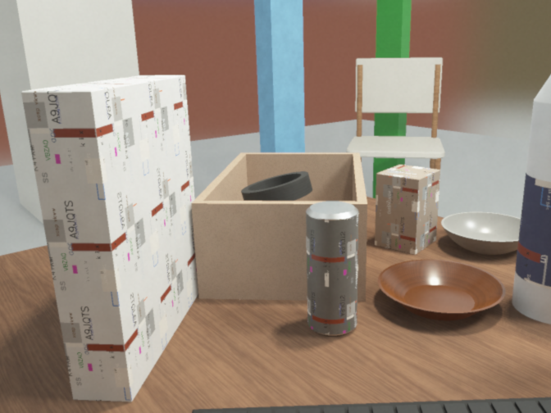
### Kindly provide the distance between the can near x=332, y=267 and the plate near x=441, y=288.
About 7.5 in.

### Kindly provide the distance between the point at x=204, y=305 and the bowl near x=484, y=230.
About 17.9 in.

### Kindly provide the distance between the point at x=292, y=156 and the point at x=89, y=131.
About 19.9 in.

### Kindly provide the distance between the point at x=359, y=143 and the point at x=371, y=208.
About 61.8 in.

